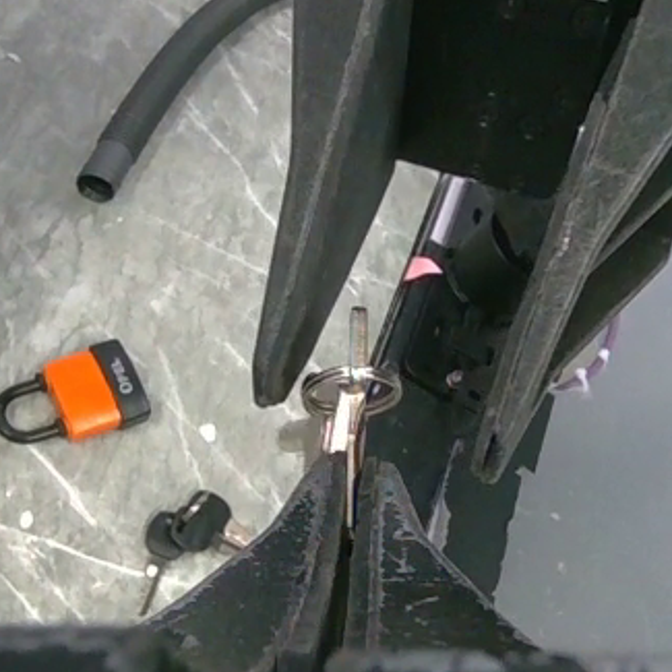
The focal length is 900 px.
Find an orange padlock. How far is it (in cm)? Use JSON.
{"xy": [92, 383], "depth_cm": 45.5}
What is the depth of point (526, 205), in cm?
51.8
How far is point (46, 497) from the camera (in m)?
0.442
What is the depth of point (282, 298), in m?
0.149
